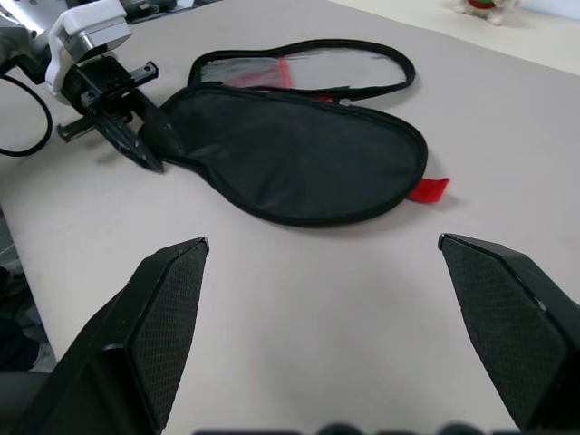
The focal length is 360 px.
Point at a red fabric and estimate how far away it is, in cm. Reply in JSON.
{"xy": [430, 190], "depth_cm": 26.6}
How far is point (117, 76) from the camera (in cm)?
31.3
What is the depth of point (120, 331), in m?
0.060
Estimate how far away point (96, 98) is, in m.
0.303
